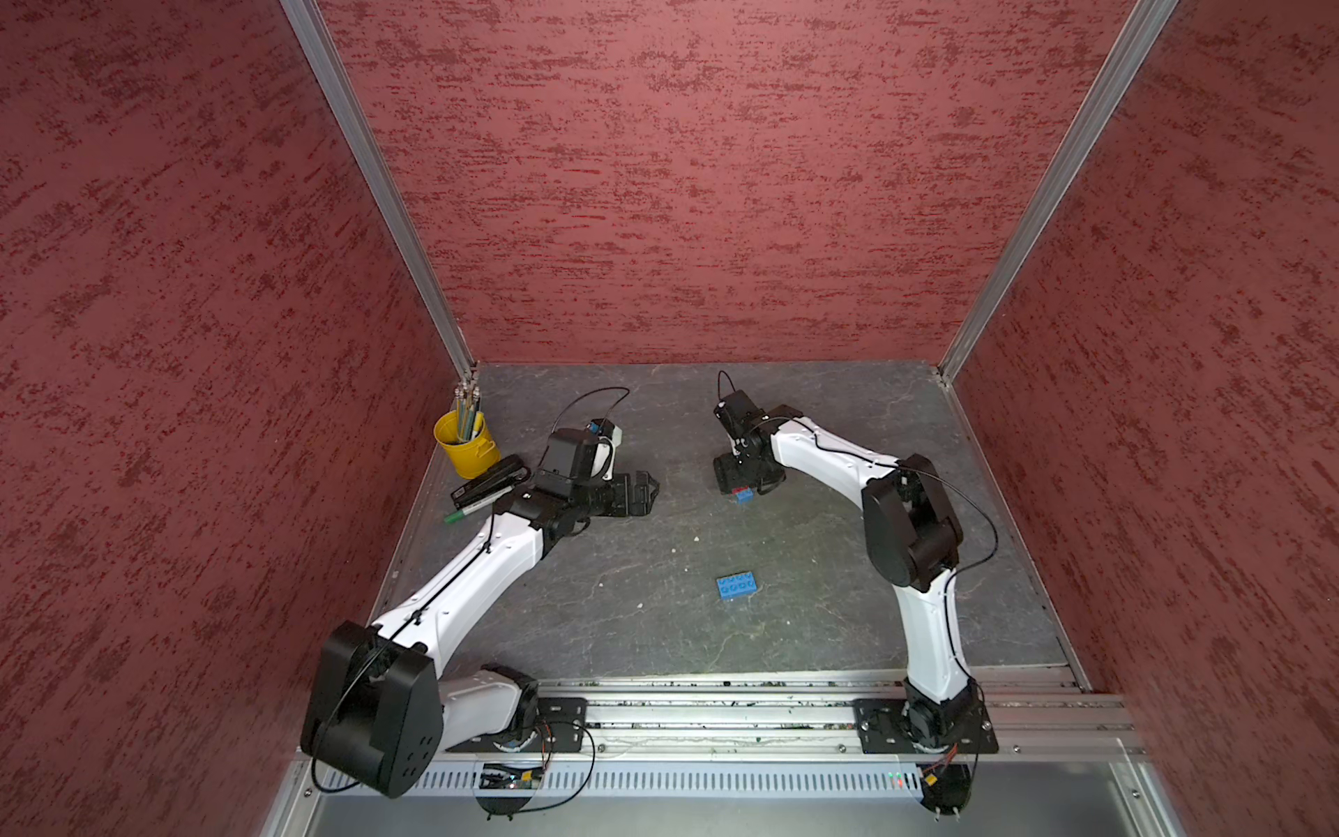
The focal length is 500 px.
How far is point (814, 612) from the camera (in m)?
0.87
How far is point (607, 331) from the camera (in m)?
1.18
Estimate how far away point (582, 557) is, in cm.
92.7
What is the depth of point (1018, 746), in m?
0.74
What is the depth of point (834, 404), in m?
1.17
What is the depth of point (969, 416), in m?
1.20
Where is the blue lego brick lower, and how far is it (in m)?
(740, 584), 0.881 m
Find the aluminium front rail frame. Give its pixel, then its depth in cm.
(666, 755), 73.6 cm
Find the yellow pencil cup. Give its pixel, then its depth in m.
(471, 458), 0.982 m
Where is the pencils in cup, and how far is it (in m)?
(469, 414), 0.955 m
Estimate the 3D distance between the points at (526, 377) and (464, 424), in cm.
27.2
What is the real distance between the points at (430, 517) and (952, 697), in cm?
93.0
